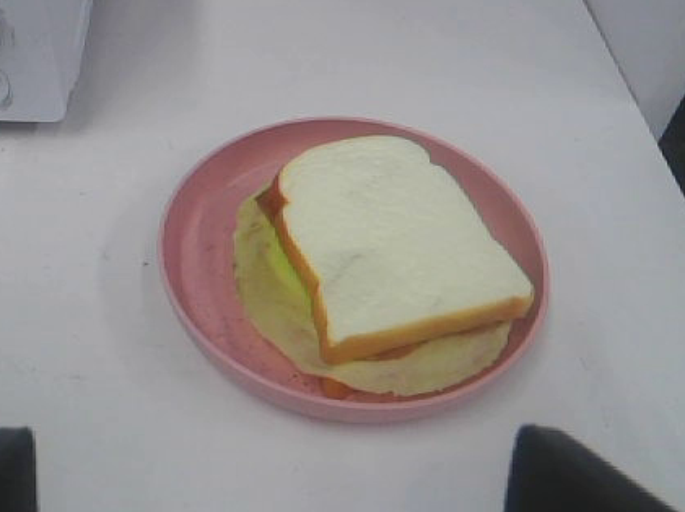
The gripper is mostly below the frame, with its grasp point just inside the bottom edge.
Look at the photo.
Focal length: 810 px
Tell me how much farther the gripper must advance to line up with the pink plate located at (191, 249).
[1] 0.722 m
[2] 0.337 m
2

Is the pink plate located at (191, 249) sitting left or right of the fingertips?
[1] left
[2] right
1

